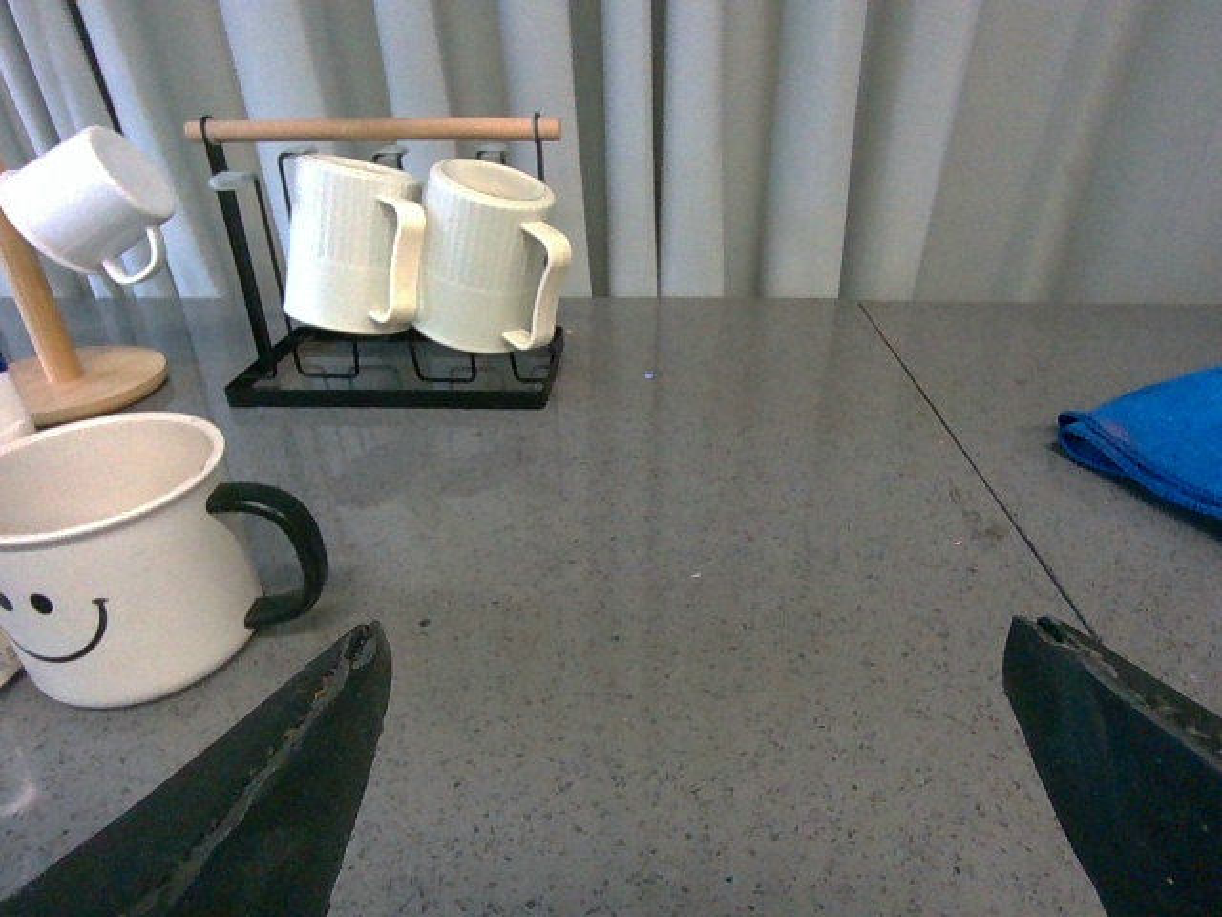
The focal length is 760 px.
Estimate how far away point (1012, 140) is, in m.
0.67
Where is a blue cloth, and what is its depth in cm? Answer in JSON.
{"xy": [1158, 440], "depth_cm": 41.6}
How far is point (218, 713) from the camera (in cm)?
28.6
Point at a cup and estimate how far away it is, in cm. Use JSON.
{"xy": [113, 553], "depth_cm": 25.1}
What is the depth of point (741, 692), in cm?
29.5
